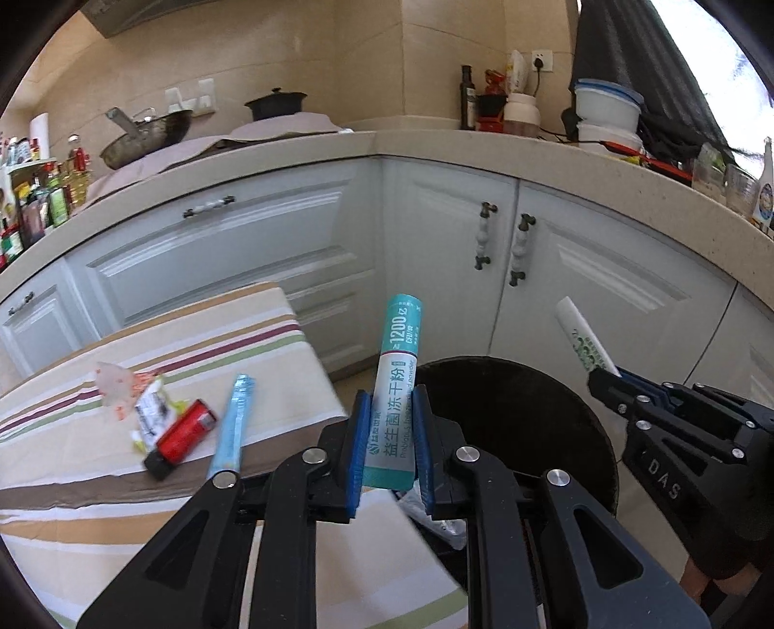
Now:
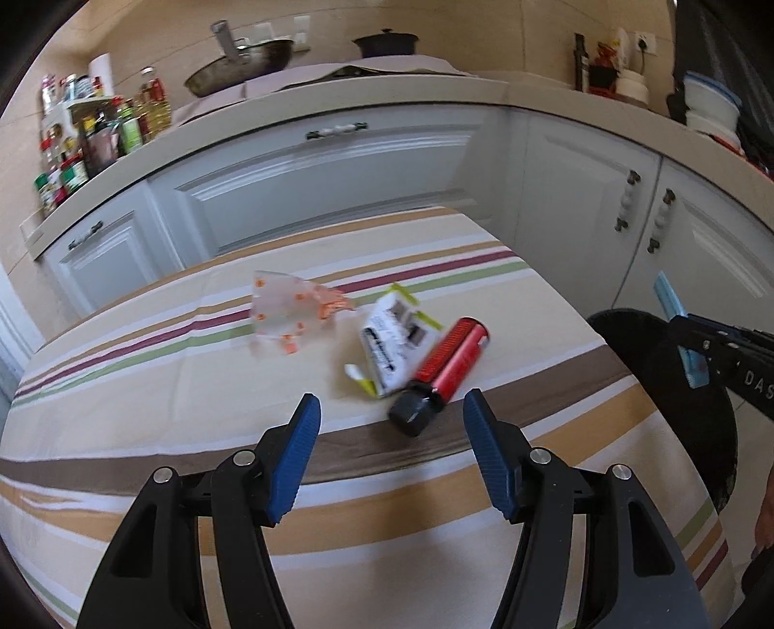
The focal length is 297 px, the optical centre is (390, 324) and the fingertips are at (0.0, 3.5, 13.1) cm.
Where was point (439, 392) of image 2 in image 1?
[164, 455]
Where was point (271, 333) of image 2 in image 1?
[112, 405]
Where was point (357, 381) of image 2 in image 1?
[136, 442]
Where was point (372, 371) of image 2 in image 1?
[141, 435]
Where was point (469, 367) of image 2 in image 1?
[201, 435]
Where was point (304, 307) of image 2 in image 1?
[123, 388]
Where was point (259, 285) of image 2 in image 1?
[98, 372]
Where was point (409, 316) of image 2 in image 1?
[161, 398]
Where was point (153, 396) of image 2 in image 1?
[55, 446]
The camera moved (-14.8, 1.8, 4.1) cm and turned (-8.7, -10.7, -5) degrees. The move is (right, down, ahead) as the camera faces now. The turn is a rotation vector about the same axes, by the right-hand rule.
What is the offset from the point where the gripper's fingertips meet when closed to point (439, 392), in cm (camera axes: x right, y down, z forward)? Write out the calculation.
Match in image 1: (164, 455)
Lens distortion: too large to triangulate
Estimated depth ≈ 13.5 cm
Right of the camera = (x − centre x) × depth ÷ focal length = (439 − 390) × 13.5 ÷ 297 = 2.2 cm
Down from the camera = (y − centre y) × depth ÷ focal length = (392 − 324) × 13.5 ÷ 297 = 3.1 cm
Offset = (right, down, depth) − fingertips = (2.2, 3.1, 13.5) − (0.0, 3.5, 13.1) = (2.2, -0.4, 0.4) cm
Is that point where the fingertips would close? maybe
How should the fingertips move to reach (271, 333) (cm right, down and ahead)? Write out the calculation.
Match in image 1: (112, 405)
Lens distortion: too large to triangulate
Estimated depth ≈ 18.9 cm
Right of the camera ≈ -8.0 cm
Down from the camera ≈ 0.6 cm
Offset = (right, down, depth) − fingertips = (-8.0, 0.6, 18.9) − (0.0, 3.5, 13.1) = (-8.0, -2.9, 5.8) cm
Is that point where the fingertips would close? no
